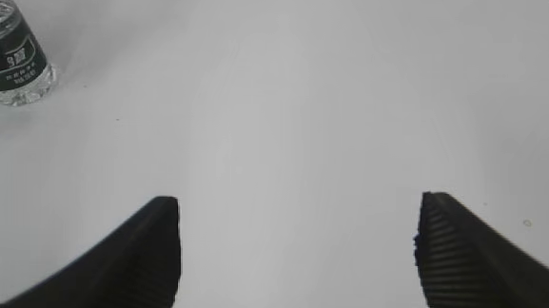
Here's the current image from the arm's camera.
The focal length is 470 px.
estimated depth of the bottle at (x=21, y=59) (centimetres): 41.0
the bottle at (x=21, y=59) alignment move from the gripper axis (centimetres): left 23.9, down 3.9
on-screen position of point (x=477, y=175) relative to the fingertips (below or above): above
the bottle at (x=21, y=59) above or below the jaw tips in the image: above
